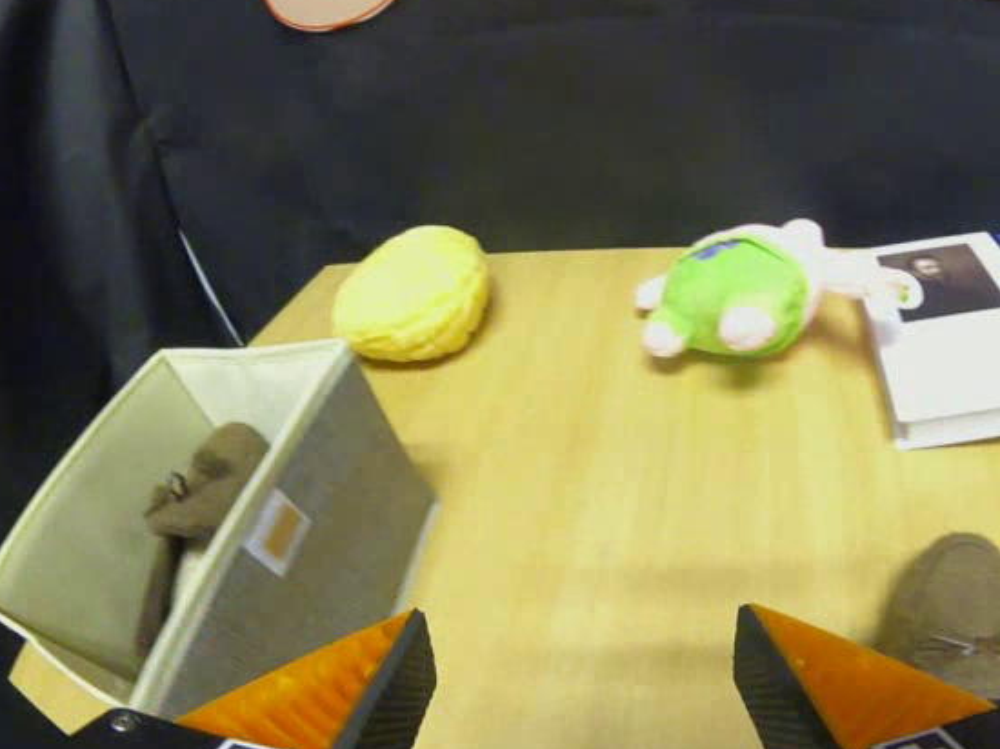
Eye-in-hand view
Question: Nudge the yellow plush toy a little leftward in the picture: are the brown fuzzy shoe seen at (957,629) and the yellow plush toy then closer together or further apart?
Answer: further apart

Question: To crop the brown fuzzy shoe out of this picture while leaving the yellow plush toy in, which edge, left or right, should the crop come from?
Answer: right

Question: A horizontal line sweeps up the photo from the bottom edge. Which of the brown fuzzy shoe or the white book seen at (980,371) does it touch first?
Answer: the brown fuzzy shoe

